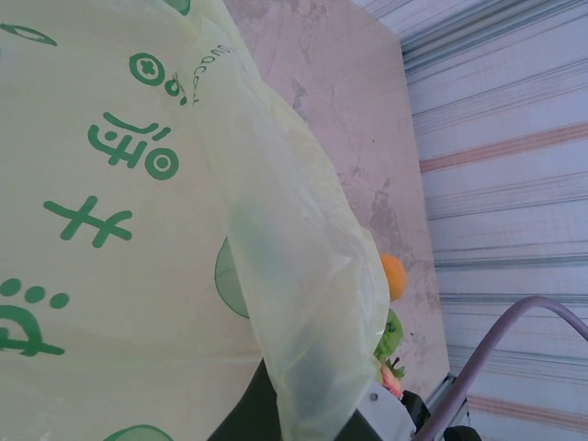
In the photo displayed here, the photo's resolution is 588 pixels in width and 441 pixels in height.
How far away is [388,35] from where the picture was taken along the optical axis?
2.327ft

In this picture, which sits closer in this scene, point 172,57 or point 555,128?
point 172,57

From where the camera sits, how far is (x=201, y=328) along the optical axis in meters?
0.293

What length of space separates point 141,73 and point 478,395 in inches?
34.20

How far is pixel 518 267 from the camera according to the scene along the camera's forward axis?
694 mm

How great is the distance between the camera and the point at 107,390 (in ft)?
0.791

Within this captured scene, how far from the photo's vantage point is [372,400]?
0.269 metres

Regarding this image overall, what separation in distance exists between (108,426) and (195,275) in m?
0.116

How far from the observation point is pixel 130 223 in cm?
26.2

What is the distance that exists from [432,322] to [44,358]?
0.649m

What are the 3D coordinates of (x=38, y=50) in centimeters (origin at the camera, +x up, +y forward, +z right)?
(11.1, 23.5, -16.7)

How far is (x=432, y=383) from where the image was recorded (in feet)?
2.171

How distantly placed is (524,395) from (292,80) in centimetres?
74.9

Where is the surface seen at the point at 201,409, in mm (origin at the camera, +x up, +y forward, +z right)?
(-151, 280, -70)

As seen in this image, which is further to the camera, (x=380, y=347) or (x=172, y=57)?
(x=380, y=347)

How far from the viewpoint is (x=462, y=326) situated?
0.769 meters

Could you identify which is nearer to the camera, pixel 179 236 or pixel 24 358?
pixel 24 358
